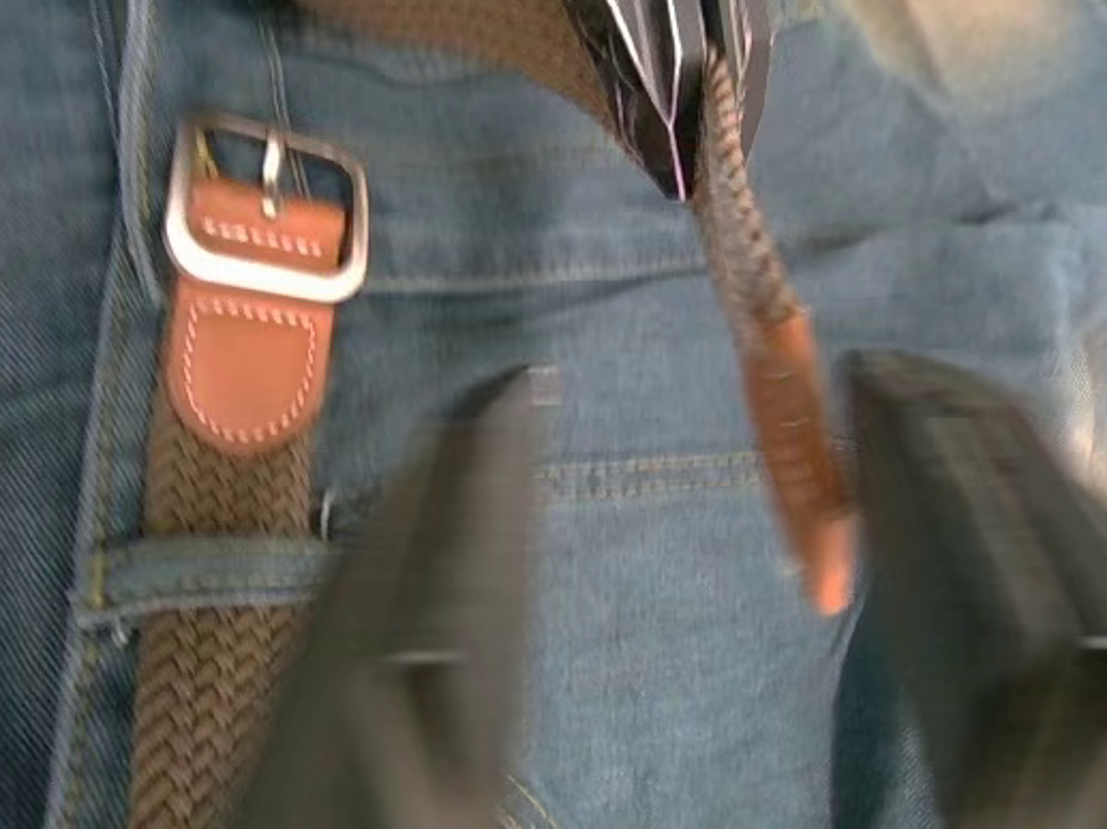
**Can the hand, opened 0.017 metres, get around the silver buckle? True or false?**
false

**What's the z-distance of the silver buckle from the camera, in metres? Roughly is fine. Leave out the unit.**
0.18

